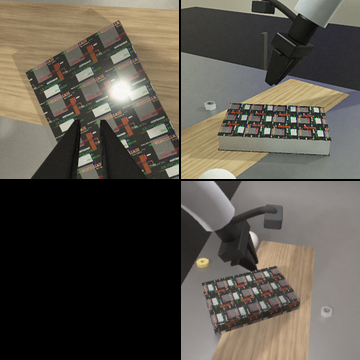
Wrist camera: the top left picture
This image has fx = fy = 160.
Input: What's the 3D distance the point at (64, 18) to the point at (89, 75)?
Output: 4 in
Input: Depth reading at the book seen at (112, 96)?
Output: 9 in
Input: Q: distance between the point at (90, 17) and the book seen at (112, 96)?
Output: 5 in
Input: Please determine whether the point at (99, 57) is closer to the camera than the point at (19, 141). Write 1 for yes and 0 for no.
Output: 1
Input: Is the point at (64, 18) or the point at (81, 61) the nearer one?
Output: the point at (81, 61)
Input: Is the point at (90, 17) more distant from the camera than 20 in? Write 1 for yes and 0 for no.
Output: 0
Input: How long would a straight line from the point at (81, 61) to the point at (17, 123) be?
Output: 7 in
